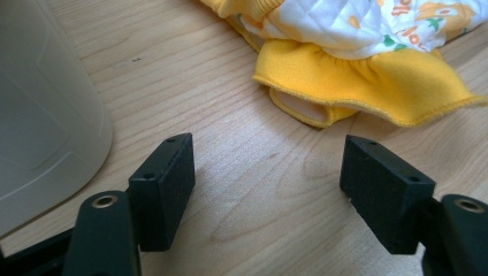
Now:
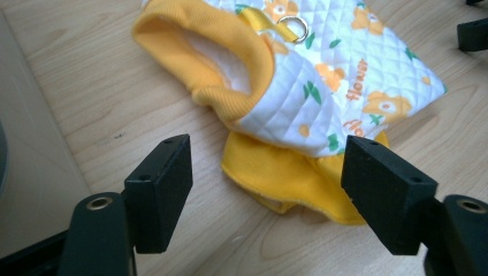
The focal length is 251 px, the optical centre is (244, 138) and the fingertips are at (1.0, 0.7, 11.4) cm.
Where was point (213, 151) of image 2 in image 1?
[242, 73]
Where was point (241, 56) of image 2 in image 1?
out of view
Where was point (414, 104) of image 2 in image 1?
[478, 11]
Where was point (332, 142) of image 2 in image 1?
[386, 38]
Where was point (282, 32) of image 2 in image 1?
out of view
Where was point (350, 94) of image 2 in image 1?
[396, 11]
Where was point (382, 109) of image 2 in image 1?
[441, 14]
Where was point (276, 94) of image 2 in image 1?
out of view
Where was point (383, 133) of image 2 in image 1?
[438, 52]
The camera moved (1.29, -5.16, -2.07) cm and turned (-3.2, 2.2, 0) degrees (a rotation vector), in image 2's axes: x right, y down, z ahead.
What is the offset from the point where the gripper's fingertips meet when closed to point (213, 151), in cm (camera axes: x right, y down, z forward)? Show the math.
In image 1: (242, 73)
Lens distortion: small
With the camera's turn undone = (242, 73) rotated by (3.2, -2.2, 0) degrees = (232, 58)
Disparity in y = 58 - 151 = -93 px
Pixels from centre = 58 - 138 = -80 px
Depth = (focal length × move down - pixels from centre × move ahead) / disparity = (251 × (-5.16) - (-80) × (-2.07)) / (-93) = (-1295.16 - 165.6) / (-93) = -1460.76 / (-93) = 15.7 cm
Right of the camera = (x - centre x) × depth / focal length = (213 - 244) × 15.7 / 251 = -1.9 cm
Down from the camera = (y - centre y) × depth / focal length = (151 - 138) × 15.7 / 251 = 0.8 cm
From the fingertips = (right, down, depth) - fingertips = (-1.9, 0.8, 15.7) - (1.0, 0.7, 11.4) = (-2.9, 0.1, 4.3) cm
Between the fingers? no
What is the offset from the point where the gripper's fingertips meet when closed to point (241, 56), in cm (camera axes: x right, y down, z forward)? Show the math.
In image 1: out of view, so can't triangulate
Estimated depth ≈ 14.9 cm
Right of the camera = (x - centre x) × depth / focal length = (241 - 244) × 14.9 / 251 = -0.2 cm
Down from the camera = (y - centre y) × depth / focal length = (56 - 138) × 14.9 / 251 = -4.9 cm
From the fingertips = (right, down, depth) - fingertips = (-0.2, -4.9, 14.9) - (1.0, 0.7, 11.4) = (-1.2, -5.6, 3.5) cm
Between the fingers? no
